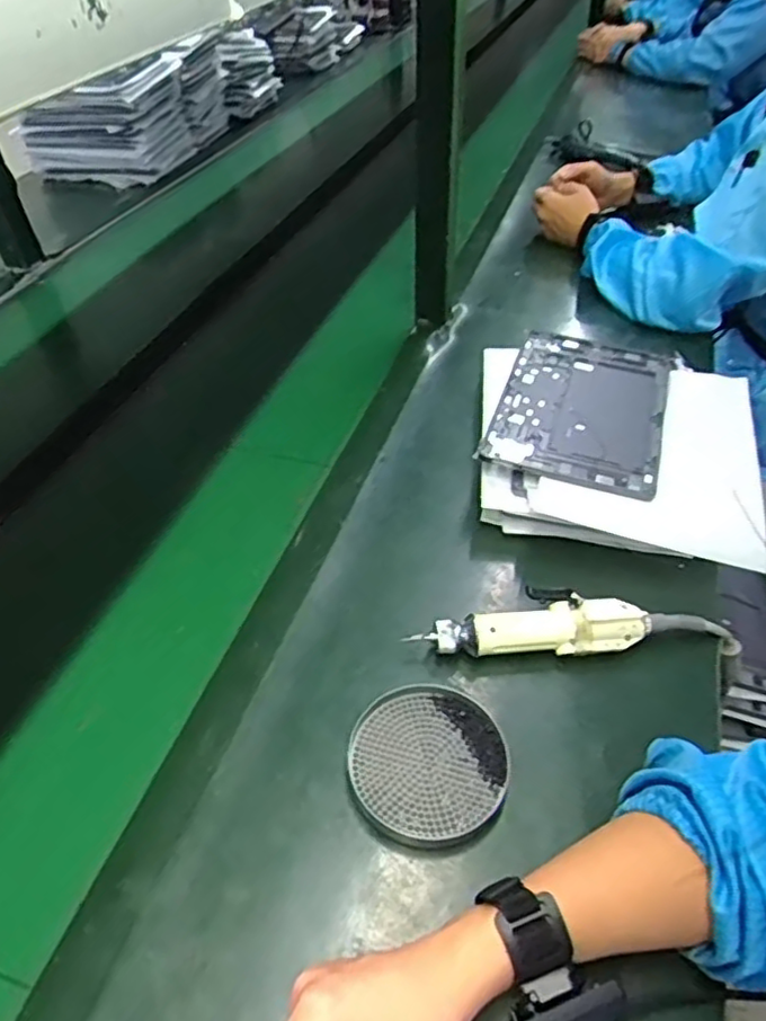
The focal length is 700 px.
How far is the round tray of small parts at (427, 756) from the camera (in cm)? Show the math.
Edge pixels: (345, 767), (510, 767)
True span across the view ≈ 12.1 cm
Span in the image = 510 - 345 = 165 px
Distance = focal length × true span / span in the image = 700 × 12.1 / 165 = 51.3 cm
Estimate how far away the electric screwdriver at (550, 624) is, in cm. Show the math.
Edge pixels: (401, 640), (737, 640)
True span across the view ≈ 28.3 cm
Span in the image = 737 - 401 = 336 px
Distance = focal length × true span / span in the image = 700 × 28.3 / 336 = 59.0 cm
